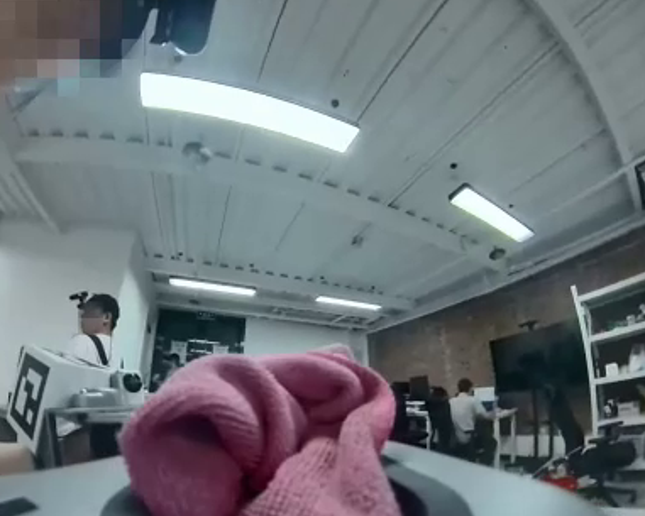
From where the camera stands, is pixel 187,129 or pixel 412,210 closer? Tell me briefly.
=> Closer: pixel 187,129
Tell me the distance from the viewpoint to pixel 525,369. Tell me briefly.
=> Roughly 2.67 metres.
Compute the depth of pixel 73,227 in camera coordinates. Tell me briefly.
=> Approximately 2.47 metres.
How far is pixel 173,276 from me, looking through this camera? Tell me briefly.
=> About 3.42 metres.
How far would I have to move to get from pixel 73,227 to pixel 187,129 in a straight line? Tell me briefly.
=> About 2.22 metres apart.
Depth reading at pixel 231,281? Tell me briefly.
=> 3.95 metres from the camera.
